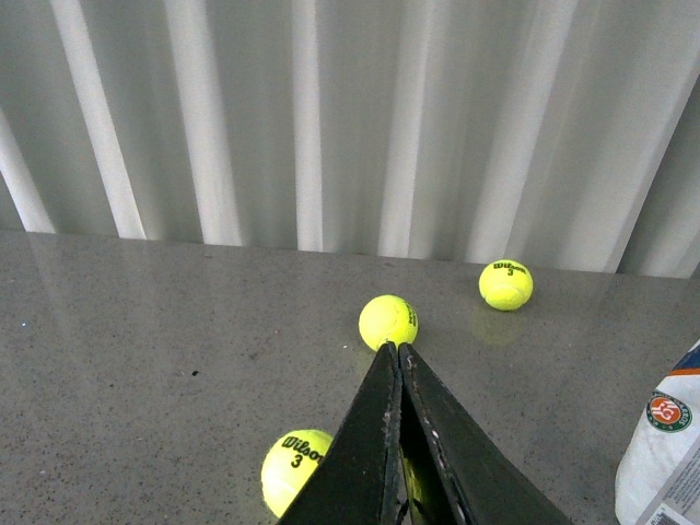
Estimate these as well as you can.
* **straight-line distance the surface at (328, 129) to the surface at (528, 82):** 26.7 cm
* **depth to the surface at (83, 243):** 69.3 cm
* **camera-nearest of the surface at (551, 186) and the surface at (91, 440):** the surface at (91, 440)
* **direct distance the surface at (611, 50)–the surface at (91, 440):** 72.5 cm
